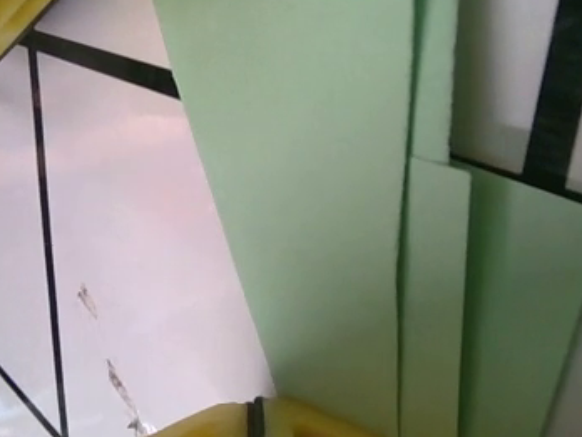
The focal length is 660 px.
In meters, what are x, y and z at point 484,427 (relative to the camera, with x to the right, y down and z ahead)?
(0.021, 0.022, 0.073)

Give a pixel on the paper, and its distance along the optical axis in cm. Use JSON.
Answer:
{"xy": [328, 123], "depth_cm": 7.5}

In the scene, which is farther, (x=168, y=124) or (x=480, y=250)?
(x=168, y=124)

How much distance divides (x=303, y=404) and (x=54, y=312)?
79mm

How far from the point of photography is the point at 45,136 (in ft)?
0.424

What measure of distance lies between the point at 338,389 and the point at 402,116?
1.49 inches

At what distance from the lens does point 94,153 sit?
0.117 meters

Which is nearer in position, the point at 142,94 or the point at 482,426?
the point at 482,426

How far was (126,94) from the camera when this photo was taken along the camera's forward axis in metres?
0.105

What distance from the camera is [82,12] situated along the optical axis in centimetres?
10.8

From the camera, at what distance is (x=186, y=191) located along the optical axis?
100 mm

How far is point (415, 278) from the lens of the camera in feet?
0.241

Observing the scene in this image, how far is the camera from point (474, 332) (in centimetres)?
7.1

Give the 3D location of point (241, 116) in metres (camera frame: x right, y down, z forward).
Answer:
(-0.006, -0.013, 0.085)

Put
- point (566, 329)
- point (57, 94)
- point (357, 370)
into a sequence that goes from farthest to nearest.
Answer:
point (57, 94), point (357, 370), point (566, 329)

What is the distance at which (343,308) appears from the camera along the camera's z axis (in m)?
0.082

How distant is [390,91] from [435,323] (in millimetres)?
26
